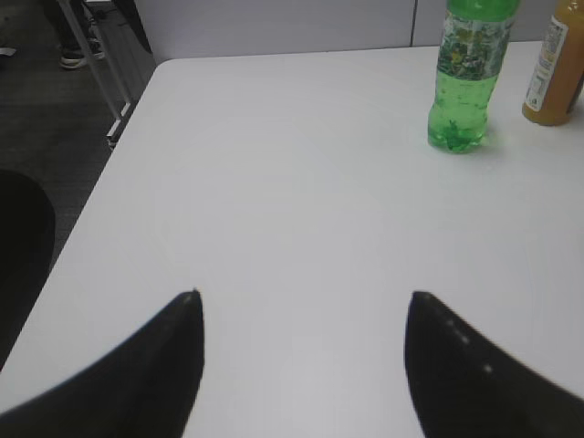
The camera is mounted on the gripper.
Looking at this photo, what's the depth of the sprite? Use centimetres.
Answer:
Roughly 40.1 cm
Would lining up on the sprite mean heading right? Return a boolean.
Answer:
True
